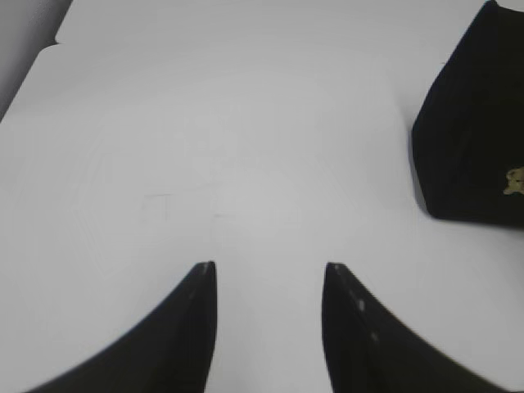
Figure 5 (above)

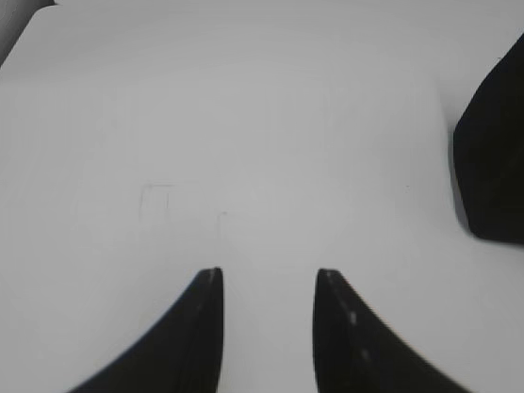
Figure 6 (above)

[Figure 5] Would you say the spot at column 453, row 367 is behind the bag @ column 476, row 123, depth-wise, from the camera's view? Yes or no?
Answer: No.
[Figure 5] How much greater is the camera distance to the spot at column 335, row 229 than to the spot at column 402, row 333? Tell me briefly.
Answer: About 25.5 cm.
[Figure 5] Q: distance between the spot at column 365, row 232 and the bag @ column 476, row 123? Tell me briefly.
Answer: Roughly 11.6 cm in a straight line.
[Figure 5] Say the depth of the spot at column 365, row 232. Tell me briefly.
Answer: 33.4 cm.
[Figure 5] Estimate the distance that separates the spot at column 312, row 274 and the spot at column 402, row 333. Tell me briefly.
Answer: Estimated: 23.3 cm.
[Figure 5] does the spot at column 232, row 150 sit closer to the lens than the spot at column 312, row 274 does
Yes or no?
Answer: No.
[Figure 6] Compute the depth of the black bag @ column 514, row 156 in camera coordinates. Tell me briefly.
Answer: About 30.8 cm.
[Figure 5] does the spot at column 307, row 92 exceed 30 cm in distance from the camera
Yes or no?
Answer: Yes.
